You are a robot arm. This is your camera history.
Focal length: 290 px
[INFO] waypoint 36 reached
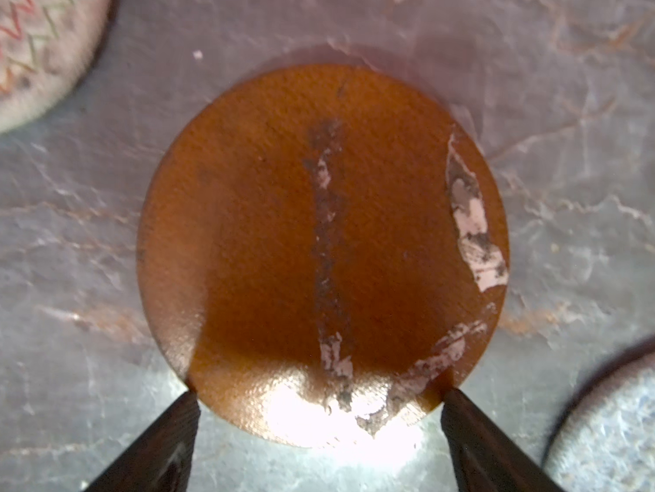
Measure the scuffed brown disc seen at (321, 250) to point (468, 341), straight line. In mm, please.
around 53mm

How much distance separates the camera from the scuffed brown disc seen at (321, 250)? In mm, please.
around 85mm

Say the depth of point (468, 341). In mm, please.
around 93mm

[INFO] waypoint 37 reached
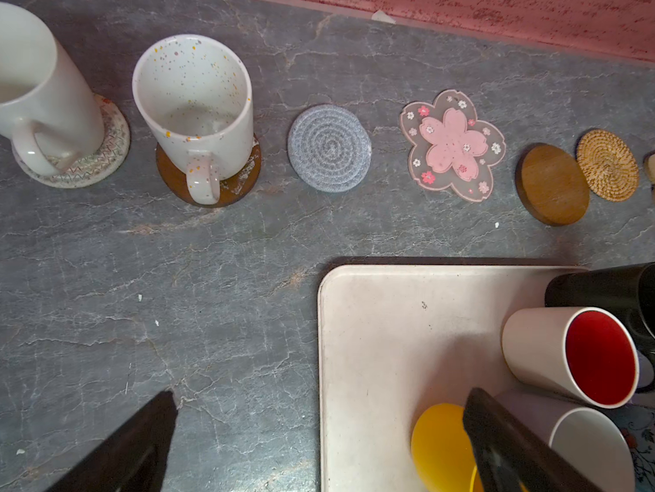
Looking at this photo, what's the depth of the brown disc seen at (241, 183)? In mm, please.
around 319mm

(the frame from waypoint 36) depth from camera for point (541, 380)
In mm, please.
around 112mm

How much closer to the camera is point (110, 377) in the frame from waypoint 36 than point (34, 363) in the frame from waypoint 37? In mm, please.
157mm

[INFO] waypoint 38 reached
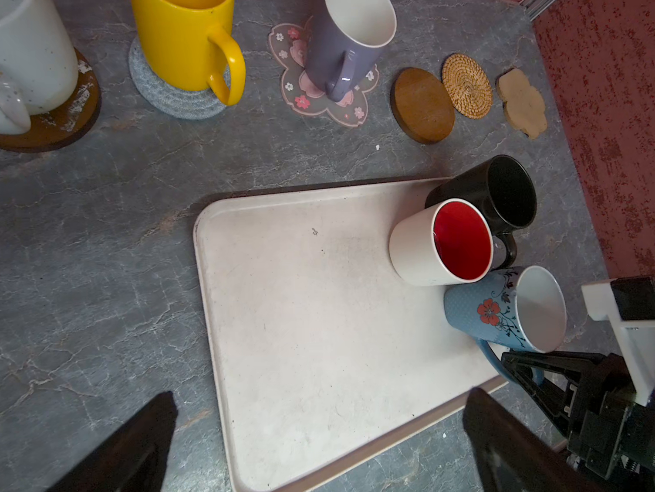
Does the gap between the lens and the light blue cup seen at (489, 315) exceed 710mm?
no

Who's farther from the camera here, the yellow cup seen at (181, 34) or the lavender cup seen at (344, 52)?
the lavender cup

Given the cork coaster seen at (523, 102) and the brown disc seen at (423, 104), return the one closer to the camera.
the brown disc

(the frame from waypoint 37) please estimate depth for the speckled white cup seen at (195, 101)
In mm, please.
around 298mm

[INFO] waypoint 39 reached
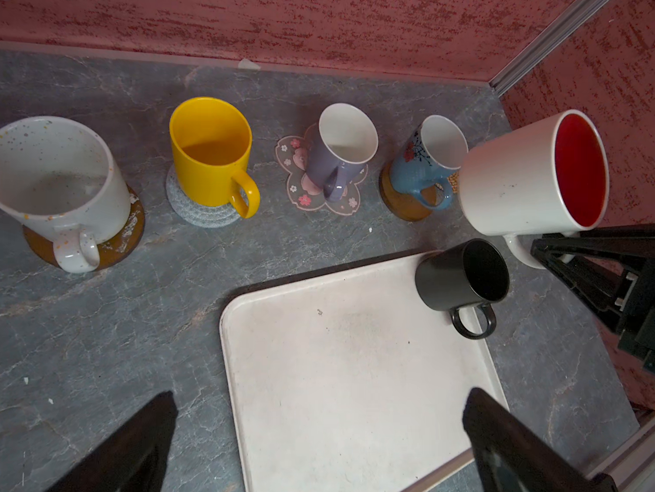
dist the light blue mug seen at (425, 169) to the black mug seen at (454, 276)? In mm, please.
around 142mm

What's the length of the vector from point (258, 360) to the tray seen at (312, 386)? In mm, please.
around 74mm

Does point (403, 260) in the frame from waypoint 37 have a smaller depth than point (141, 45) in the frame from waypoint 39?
yes

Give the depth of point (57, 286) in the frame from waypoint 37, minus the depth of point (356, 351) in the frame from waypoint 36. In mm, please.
183mm

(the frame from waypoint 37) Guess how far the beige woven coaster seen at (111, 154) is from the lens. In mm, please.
around 301mm

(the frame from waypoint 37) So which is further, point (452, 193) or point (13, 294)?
point (452, 193)

